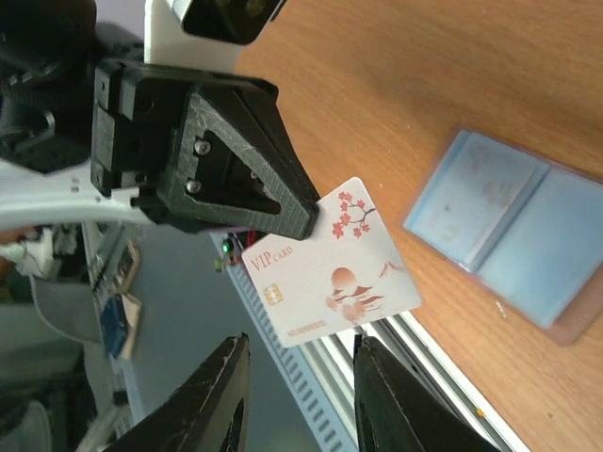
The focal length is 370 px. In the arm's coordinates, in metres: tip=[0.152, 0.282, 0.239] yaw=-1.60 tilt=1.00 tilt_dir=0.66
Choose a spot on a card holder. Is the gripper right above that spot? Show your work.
Card holder: pixel (513, 217)
Where the gripper would land: (537, 333)
Gap right in the image ≈ -0.001 m
Gap up in the image ≈ 0.081 m
Image right, in the arm's axes = (cos(yaw), sin(yaw)) = (cos(-1.60), sin(-1.60)) = (-0.029, -1.000)
Image up, in the arm's axes = (-sin(yaw), cos(yaw)) = (1.000, -0.029)
Move = gap right × image right + gap up × image up = -0.001 × (-0.029, -1.000) + 0.081 × (1.000, -0.029) = (0.081, -0.001) m
New position = tip + move = (0.152, 0.282) + (0.081, -0.001) = (0.233, 0.281) m
Length of the move = √(0.081² + (-0.001)²) = 0.081 m
Lined up (within 0.02 m)? 0.081 ≥ 0.02, so no
